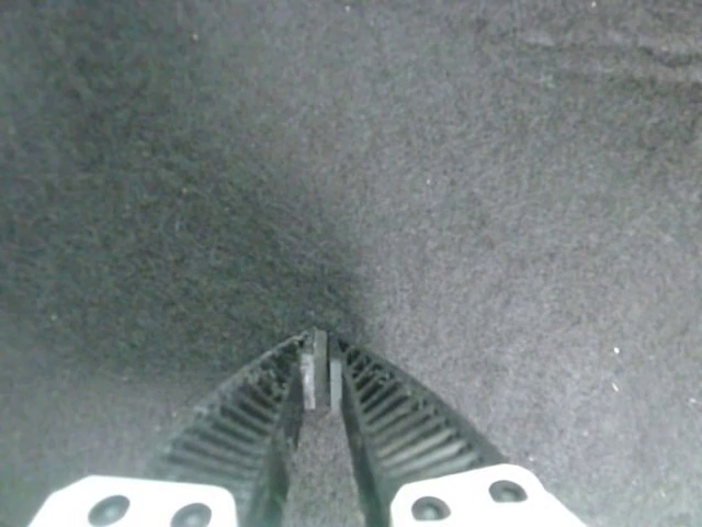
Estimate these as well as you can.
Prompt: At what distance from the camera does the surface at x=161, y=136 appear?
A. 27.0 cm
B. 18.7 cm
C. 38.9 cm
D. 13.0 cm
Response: D. 13.0 cm

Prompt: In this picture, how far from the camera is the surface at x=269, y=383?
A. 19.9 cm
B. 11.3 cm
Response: B. 11.3 cm

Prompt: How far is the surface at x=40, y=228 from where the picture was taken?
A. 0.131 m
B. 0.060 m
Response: A. 0.131 m

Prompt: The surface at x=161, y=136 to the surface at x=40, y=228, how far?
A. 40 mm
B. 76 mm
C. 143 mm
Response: A. 40 mm

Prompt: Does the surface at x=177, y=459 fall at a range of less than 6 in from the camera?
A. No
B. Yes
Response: B. Yes

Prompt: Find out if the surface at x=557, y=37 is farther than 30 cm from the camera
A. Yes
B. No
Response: B. No

